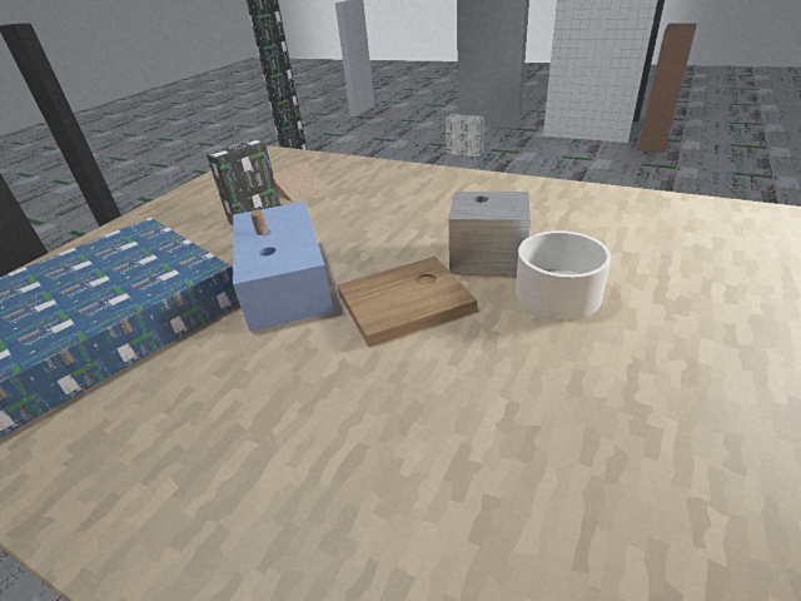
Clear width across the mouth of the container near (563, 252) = 8.7 centimeters
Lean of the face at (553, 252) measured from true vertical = 0°
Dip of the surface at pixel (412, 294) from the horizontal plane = 0°
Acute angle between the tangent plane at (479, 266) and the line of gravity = 0°
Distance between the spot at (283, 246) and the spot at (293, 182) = 31.1 centimeters
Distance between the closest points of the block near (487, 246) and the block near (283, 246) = 15.1 centimeters
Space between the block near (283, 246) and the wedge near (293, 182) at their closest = 15.4 centimeters
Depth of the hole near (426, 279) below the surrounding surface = 0.4 centimeters
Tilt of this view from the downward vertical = 53°
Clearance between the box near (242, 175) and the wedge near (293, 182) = 3.0 centimeters
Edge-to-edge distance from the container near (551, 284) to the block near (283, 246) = 21.2 centimeters
